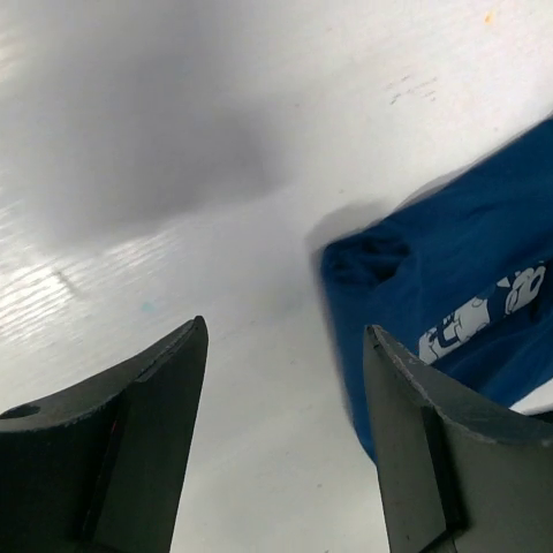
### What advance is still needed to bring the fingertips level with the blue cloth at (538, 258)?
0.115 m

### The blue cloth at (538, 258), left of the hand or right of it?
right

